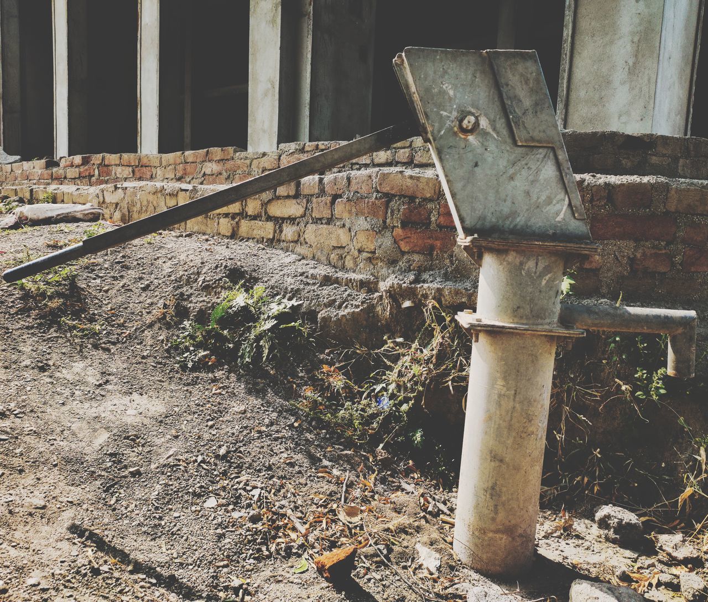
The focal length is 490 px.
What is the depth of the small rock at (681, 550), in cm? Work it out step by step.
Edge pixels: (661, 534), (695, 562)
Actual size ≈ 13.9 cm
Size in the image = √((695 − 661)² + (562 − 534)²) = 44 px
Distance from the camera = focal length × actual size ÷ size in the image = 490 × 13.9 ÷ 44 = 154.8 cm
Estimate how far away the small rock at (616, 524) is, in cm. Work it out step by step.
Edge pixels: (596, 524), (642, 524)
Actual size ≈ 15.0 cm
Size in the image = 642 − 596 = 46 px
Distance from the camera = focal length × actual size ÷ size in the image = 490 × 15.0 ÷ 46 = 159.8 cm
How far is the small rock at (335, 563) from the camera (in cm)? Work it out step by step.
Edge pixels: (315, 567), (357, 549)
Actual size ≈ 12.3 cm
Size in the image = √((357 − 315)² + (567 − 549)²) = 46 px
Distance from the camera = focal length × actual size ÷ size in the image = 490 × 12.3 ÷ 46 = 131.0 cm
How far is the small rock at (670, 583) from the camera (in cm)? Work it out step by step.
Edge pixels: (658, 582), (679, 582)
Actual size ≈ 6.2 cm
Size in the image = 679 − 658 = 21 px
Distance from the camera = focal length × actual size ÷ size in the image = 490 × 6.2 ÷ 21 = 144.7 cm
